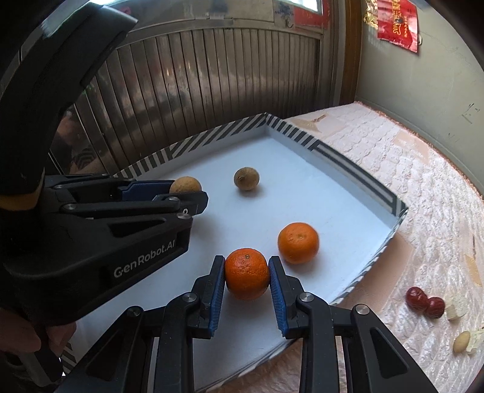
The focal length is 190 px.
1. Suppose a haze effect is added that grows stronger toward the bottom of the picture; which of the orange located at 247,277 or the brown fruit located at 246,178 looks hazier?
the orange
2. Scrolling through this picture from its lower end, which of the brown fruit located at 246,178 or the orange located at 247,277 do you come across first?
the orange
